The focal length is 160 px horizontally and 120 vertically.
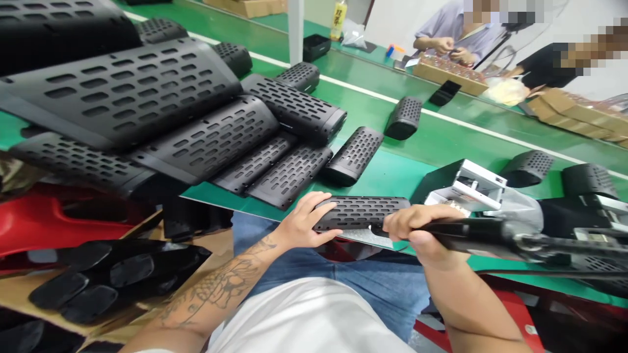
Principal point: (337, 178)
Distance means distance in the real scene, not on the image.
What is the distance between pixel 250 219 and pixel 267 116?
362 millimetres

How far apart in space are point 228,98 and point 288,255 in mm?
517

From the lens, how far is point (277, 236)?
309mm

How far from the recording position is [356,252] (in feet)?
3.359

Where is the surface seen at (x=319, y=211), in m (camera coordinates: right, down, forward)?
(-0.034, 0.081, 0.289)

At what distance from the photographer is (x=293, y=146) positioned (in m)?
0.394

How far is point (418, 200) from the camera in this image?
471mm

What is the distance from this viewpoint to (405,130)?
0.556 m

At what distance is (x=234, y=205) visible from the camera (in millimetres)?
376

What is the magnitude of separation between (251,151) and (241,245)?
13.30 inches

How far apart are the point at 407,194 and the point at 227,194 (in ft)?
1.655

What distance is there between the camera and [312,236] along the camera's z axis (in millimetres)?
299

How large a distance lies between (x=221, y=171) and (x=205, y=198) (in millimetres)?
147

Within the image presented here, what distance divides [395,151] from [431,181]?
0.189 meters

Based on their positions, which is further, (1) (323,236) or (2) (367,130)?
(2) (367,130)

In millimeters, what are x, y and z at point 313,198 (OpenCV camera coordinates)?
(-50, 54, 315)

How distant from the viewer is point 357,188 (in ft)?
1.521

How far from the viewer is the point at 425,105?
87.7 cm

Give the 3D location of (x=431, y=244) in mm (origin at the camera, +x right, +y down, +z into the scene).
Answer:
(87, 82, 145)
